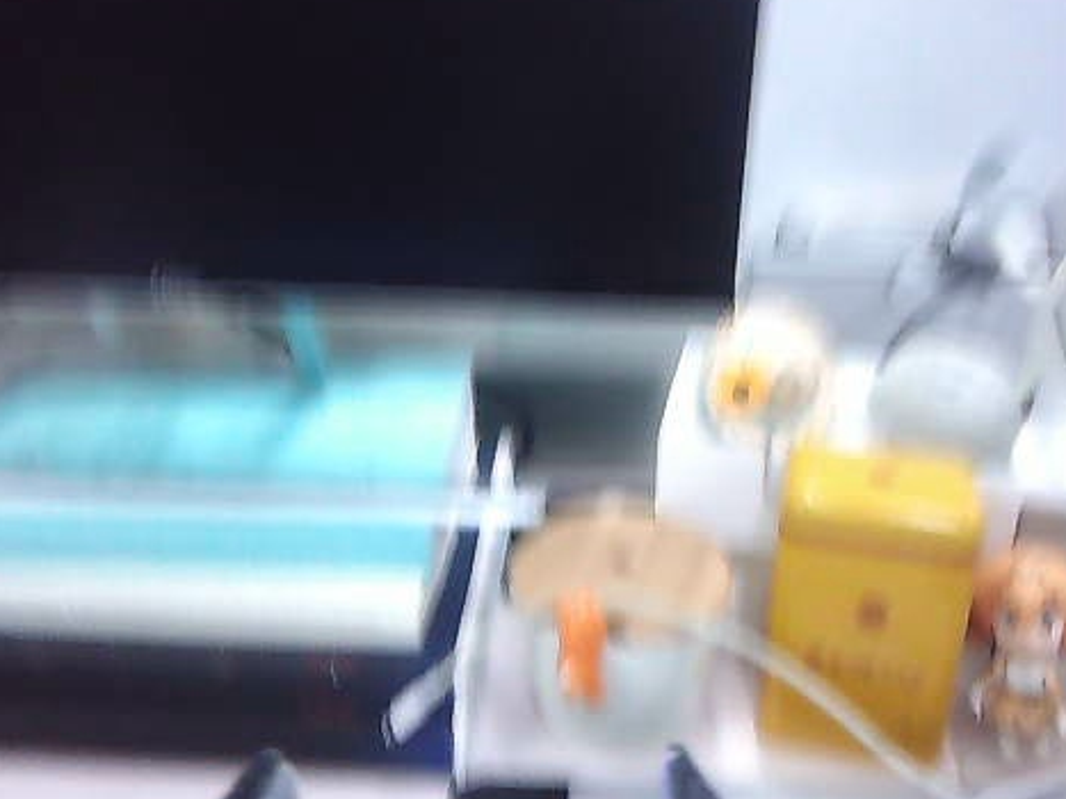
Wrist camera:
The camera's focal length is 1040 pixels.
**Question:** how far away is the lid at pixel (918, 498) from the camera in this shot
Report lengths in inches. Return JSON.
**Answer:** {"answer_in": 17.9}

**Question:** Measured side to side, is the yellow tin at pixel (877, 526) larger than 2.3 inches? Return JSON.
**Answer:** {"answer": true}

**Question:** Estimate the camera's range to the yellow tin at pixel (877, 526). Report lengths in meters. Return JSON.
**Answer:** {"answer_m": 0.445}

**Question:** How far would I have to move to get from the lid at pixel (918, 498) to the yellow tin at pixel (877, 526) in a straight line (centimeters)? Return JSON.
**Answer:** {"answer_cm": 2.5}

